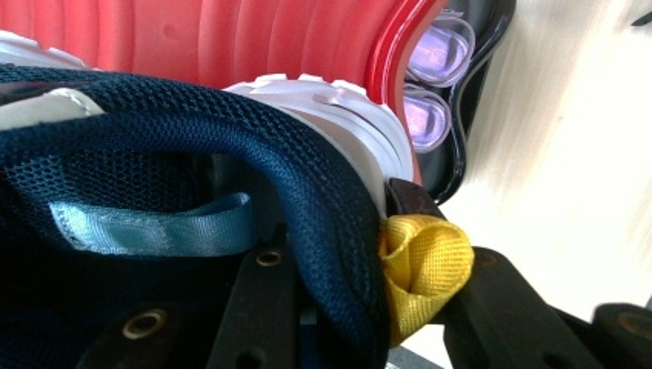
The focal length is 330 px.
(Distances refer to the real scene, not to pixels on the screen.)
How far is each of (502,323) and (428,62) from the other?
309 millimetres

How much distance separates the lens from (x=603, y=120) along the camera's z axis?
37.8cm

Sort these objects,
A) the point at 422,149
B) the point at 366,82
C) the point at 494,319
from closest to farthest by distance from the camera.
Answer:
the point at 494,319, the point at 366,82, the point at 422,149

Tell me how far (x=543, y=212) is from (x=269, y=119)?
456mm

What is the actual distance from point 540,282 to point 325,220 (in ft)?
1.57

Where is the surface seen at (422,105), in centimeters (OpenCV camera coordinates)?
(9.7, -8.1, 33.9)

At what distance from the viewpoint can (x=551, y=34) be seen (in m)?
0.39

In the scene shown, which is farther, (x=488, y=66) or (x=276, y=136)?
(x=488, y=66)

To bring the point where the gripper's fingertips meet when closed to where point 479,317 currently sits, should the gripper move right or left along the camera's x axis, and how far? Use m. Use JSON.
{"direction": "right", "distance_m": 0.018}

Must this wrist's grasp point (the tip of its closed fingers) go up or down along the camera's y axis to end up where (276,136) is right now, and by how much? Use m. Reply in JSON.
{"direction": "up", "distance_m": 0.018}

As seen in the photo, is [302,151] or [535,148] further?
[535,148]

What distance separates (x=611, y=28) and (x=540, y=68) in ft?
0.23

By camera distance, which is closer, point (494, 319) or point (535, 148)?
point (494, 319)

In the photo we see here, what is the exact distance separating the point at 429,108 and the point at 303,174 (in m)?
0.30

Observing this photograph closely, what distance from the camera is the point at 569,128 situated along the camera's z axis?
39.5 centimetres

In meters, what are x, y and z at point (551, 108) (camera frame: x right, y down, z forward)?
(0.271, -0.092, 0.400)

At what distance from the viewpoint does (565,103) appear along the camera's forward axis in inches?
15.46

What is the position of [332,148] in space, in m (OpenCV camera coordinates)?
(0.002, -0.009, 0.078)

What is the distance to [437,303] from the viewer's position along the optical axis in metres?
0.07

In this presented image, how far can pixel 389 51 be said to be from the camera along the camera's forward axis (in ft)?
0.57

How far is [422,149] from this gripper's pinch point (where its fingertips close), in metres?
0.27

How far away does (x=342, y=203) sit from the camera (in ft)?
0.24

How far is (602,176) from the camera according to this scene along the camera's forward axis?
1.273 ft

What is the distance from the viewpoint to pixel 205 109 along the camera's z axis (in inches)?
2.87

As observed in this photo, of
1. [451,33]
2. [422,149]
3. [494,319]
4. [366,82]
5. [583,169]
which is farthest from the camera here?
[583,169]

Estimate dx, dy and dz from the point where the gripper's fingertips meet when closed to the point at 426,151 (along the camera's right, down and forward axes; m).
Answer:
(0.099, -0.043, 0.247)
